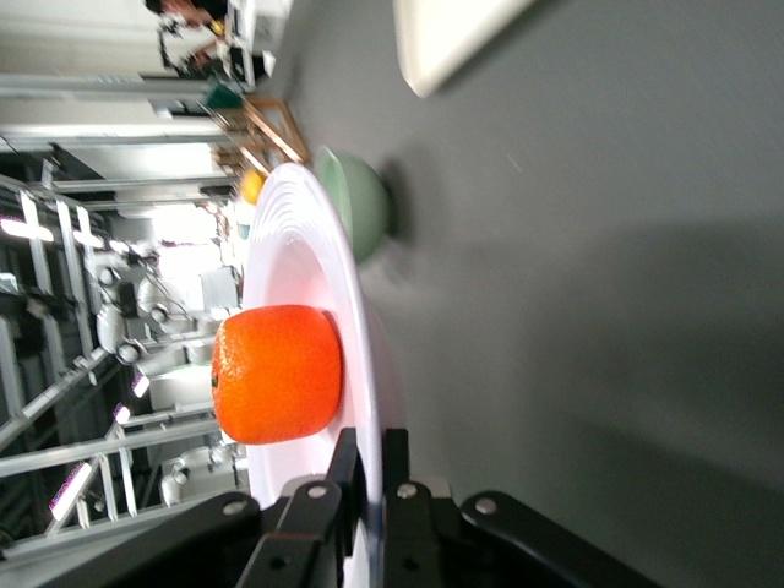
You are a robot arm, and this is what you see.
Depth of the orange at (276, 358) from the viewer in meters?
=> 0.202m
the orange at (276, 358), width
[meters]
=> 0.056m
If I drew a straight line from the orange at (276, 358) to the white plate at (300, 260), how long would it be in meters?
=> 0.057m
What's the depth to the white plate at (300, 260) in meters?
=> 0.237m
